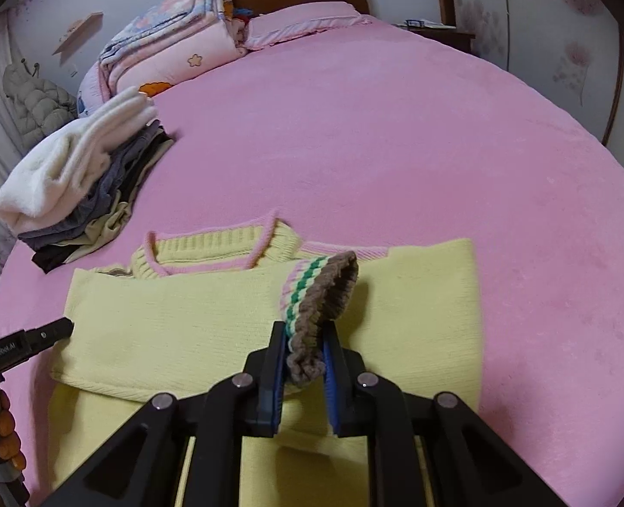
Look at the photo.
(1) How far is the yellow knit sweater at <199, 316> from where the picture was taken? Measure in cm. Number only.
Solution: 15
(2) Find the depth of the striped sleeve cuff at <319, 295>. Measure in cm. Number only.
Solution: 11
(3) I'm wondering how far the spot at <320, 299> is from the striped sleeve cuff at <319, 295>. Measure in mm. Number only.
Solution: 2
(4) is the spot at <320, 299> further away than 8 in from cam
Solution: no
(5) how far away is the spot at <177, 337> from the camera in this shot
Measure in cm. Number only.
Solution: 15
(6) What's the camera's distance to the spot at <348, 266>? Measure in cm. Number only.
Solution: 13
